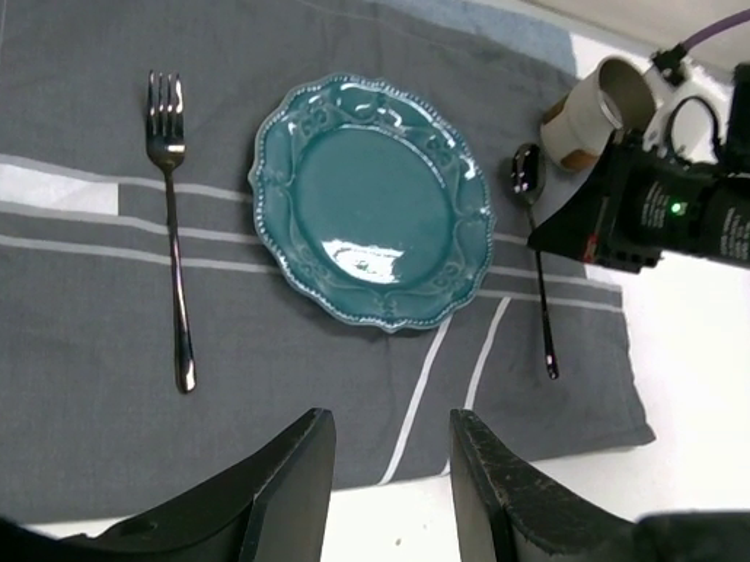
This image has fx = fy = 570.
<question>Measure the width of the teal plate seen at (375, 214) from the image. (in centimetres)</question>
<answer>20.2</answer>
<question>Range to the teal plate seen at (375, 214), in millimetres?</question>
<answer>447</answer>
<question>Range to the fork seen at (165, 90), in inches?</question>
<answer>15.1</answer>
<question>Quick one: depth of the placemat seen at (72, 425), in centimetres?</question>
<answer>33.0</answer>
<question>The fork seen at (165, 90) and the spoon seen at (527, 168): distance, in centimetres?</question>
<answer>30.4</answer>
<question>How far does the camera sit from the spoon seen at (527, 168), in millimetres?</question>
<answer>516</answer>
